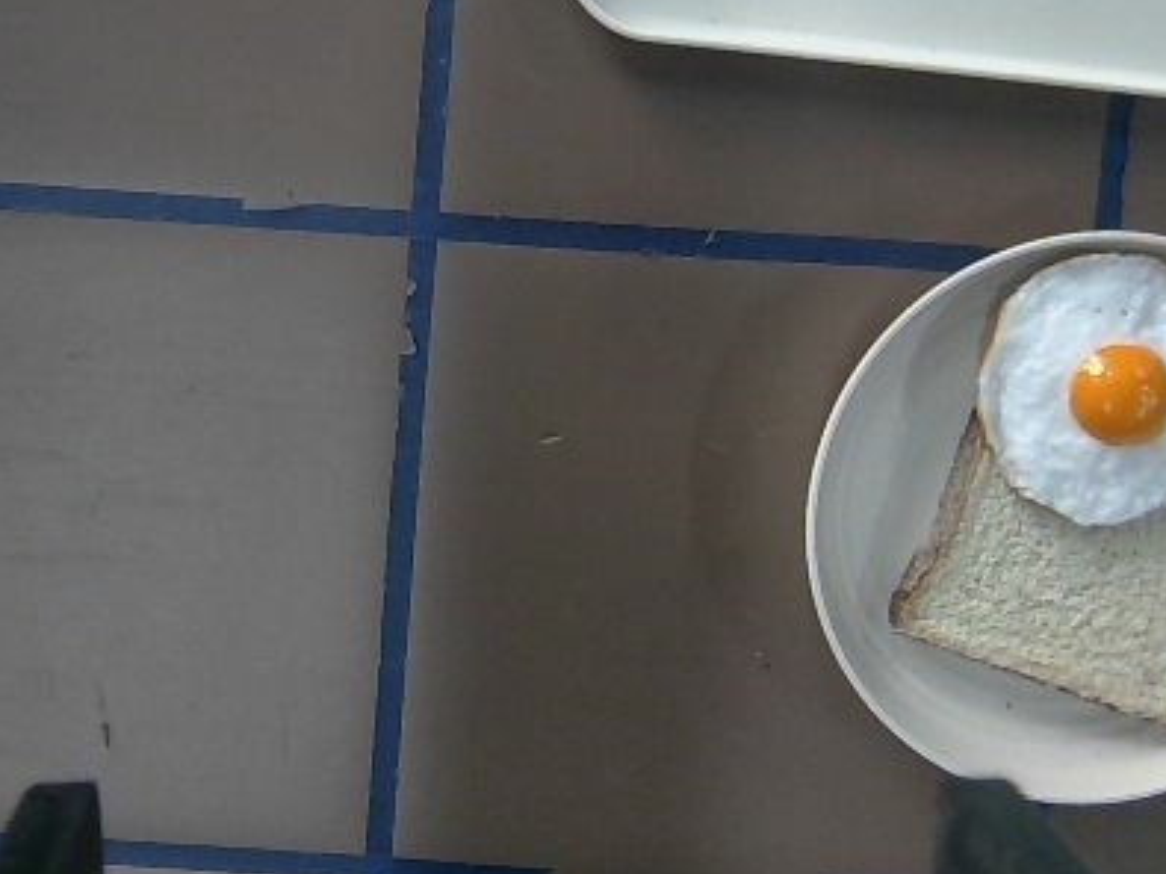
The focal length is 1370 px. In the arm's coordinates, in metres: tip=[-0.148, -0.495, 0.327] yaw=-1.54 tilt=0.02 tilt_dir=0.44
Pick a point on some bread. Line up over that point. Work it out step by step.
Bread: at (1096, 612)
Going straight down, the gripper lands at: (442, 401)
Gap right in the picture: about 0.225 m
Gap up in the picture: about -0.073 m
Picture right, in the arm's axes = (cos(yaw), sin(yaw)) = (cos(-1.54), sin(-1.54)) = (0.031, -1.000)
Picture up, in the arm's axes = (-sin(yaw), cos(yaw)) = (1.000, 0.031)
Move = gap right * picture right + gap up * picture up = 0.225 * (0.031, -1.000) + (-0.073) * (1.000, 0.031) = (-0.066, -0.227) m
Goal = tip + move = (-0.148, -0.495) + (-0.066, -0.227) = (-0.214, -0.722) m
Distance to move = sqrt((-0.066)^2 + (-0.227)^2) = 0.236 m
Lined up already (within 0.02 m)? 0.236 >= 0.02, so no
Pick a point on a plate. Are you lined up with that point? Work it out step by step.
Plate: at (978, 718)
Going straight down, the gripper lands at: (442, 401)
Gap right in the picture: about 0.189 m
Gap up in the picture: about -0.114 m
Picture right, in the arm's axes = (cos(yaw), sin(yaw)) = (cos(-1.54), sin(-1.54)) = (0.031, -1.000)
Picture up, in the arm's axes = (-sin(yaw), cos(yaw)) = (1.000, 0.031)
Move = gap right * picture right + gap up * picture up = 0.189 * (0.031, -1.000) + (-0.114) * (1.000, 0.031) = (-0.108, -0.193) m
Goal = tip + move = (-0.148, -0.495) + (-0.108, -0.193) = (-0.256, -0.688) m
Distance to move = sqrt((-0.108)^2 + (-0.193)^2) = 0.221 m
Lined up (within 0.02 m)? 0.221 >= 0.02, so no
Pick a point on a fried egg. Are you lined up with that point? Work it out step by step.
Fried egg: at (1117, 364)
Going straight down, the gripper lands at: (442, 401)
Gap right in the picture: about 0.222 m
Gap up in the picture: about 0.015 m
Picture right, in the arm's axes = (cos(yaw), sin(yaw)) = (cos(-1.54), sin(-1.54)) = (0.031, -1.000)
Picture up, in the arm's axes = (-sin(yaw), cos(yaw)) = (1.000, 0.031)
Move = gap right * picture right + gap up * picture up = 0.222 * (0.031, -1.000) + 0.015 * (1.000, 0.031) = (0.022, -0.222) m
Goal = tip + move = (-0.148, -0.495) + (0.022, -0.222) = (-0.126, -0.717) m
Distance to move = sqrt(0.022^2 + (-0.222)^2) = 0.223 m
Lined up (within 0.02 m)? 0.223 >= 0.02, so no
